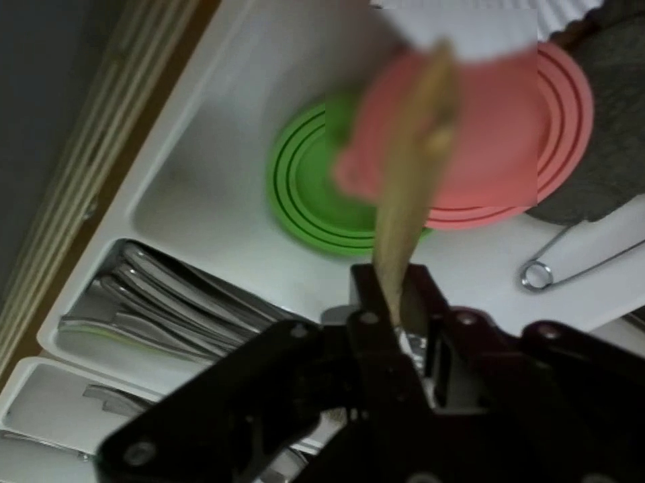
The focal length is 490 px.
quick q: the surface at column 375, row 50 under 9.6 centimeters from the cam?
Nope.
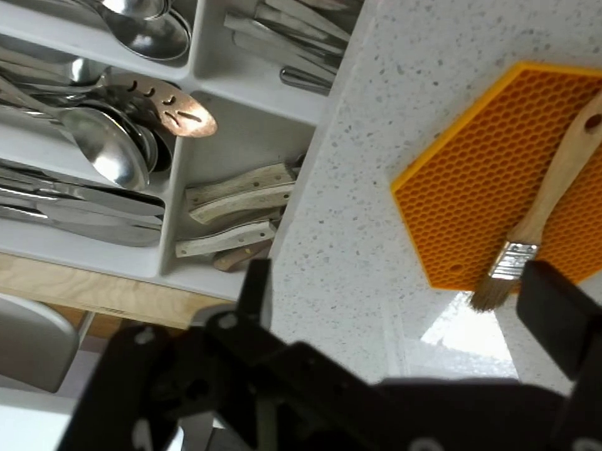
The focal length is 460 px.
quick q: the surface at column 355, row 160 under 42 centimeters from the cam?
Yep.
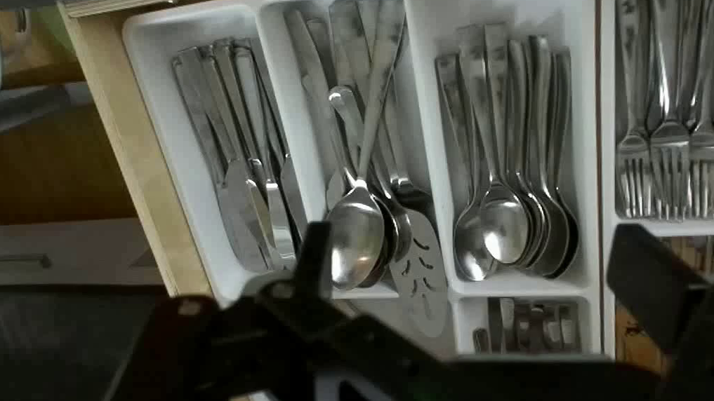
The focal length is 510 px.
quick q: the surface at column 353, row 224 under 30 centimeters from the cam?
Nope.
